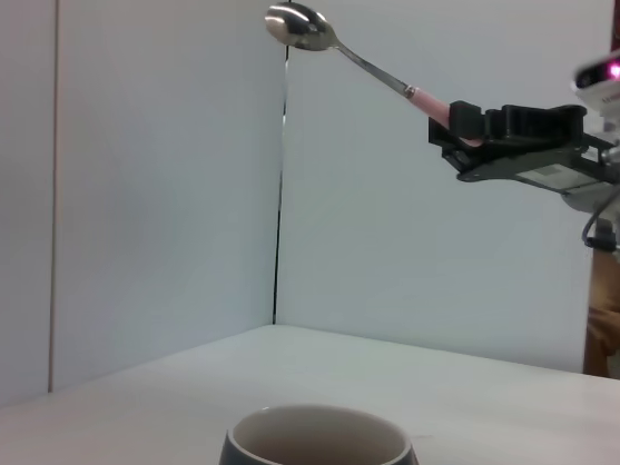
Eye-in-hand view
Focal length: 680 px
Operator: Which of the two, point <128, 271> or point <584, 49>, is further from the camera? Answer in a sentence.
Robot: Of point <128, 271> and point <584, 49>, the camera is farther from point <584, 49>.
Operator: Distance, point <61, 284> to point <246, 168>? Answer in a sentence.
Robot: Point <246, 168> lies at a distance from point <61, 284> of about 32.9 centimeters.
Operator: How much distance separates the camera from point <246, 168>? Tell me briefly.
Robot: Point <246, 168> lies at roughly 87.4 centimeters from the camera.
Operator: Estimate the camera's range to point <320, 9>. Tell me briefly.
Robot: The depth at point <320, 9> is 92.9 centimeters.
Operator: distance camera point <547, 419>
Tell me briefly.
Robot: Measured from the camera, point <547, 419> is 61.1 centimeters away.
